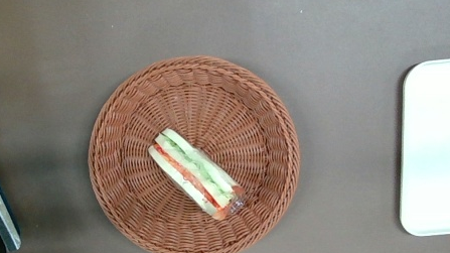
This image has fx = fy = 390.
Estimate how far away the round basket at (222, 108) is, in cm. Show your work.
Physical span ≈ 29.1 cm
Edge pixels: (121, 231), (267, 85)
Apparent span = √((267 − 121)² + (231 − 85)²) = 206 px
Depth = focal length × physical span ÷ apparent span = 390 × 29.1 ÷ 206 = 55.1 cm
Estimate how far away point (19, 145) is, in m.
0.603
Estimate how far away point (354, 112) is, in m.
0.571
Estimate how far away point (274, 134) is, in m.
0.549
